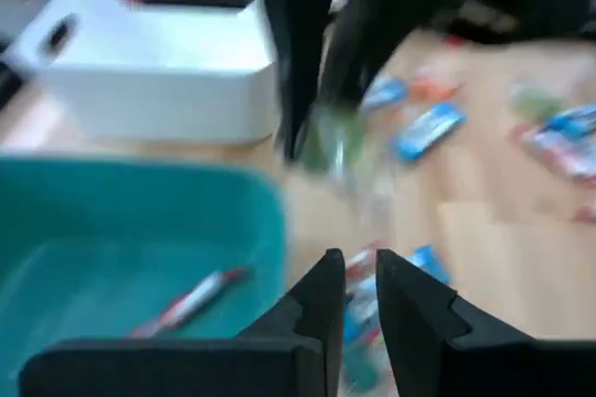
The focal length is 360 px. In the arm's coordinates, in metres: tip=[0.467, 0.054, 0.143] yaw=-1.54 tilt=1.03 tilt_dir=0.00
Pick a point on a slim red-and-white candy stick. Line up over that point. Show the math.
Slim red-and-white candy stick: pixel (191, 301)
Spot straight below the gripper: (335, 375)
Offset right in the picture ≈ -0.092 m
Offset up in the picture ≈ 0.039 m
Picture right, in the arm's axes = (cos(yaw), sin(yaw)) = (cos(-1.54), sin(-1.54)) = (0.031, -1.000)
Picture up, in the arm's axes = (-sin(yaw), cos(yaw)) = (1.000, 0.031)
Move = offset right × picture right + offset up × picture up = -0.092 × (0.031, -1.000) + 0.039 × (1.000, 0.031) = (0.036, 0.093) m
Target = tip + move = (0.467, 0.054) + (0.036, 0.093) = (0.503, 0.147) m
Length of the move = √(0.036² + 0.093²) = 0.100 m
Lined up already (within 0.02 m)? 0.100 ≥ 0.02, so no
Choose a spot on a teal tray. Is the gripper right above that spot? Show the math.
Teal tray: pixel (103, 235)
Spot straight below the gripper: (335, 375)
Offset right in the picture ≈ -0.164 m
Offset up in the picture ≈ 0.086 m
Picture right, in the arm's axes = (cos(yaw), sin(yaw)) = (cos(-1.54), sin(-1.54)) = (0.031, -1.000)
Picture up, in the arm's axes = (-sin(yaw), cos(yaw)) = (1.000, 0.031)
Move = offset right × picture right + offset up × picture up = -0.164 × (0.031, -1.000) + 0.086 × (1.000, 0.031) = (0.081, 0.167) m
Target = tip + move = (0.467, 0.054) + (0.081, 0.167) = (0.548, 0.221) m
Length of the move = √(0.081² + 0.167²) = 0.186 m
Lined up (within 0.02 m)? 0.186 ≥ 0.02, so no
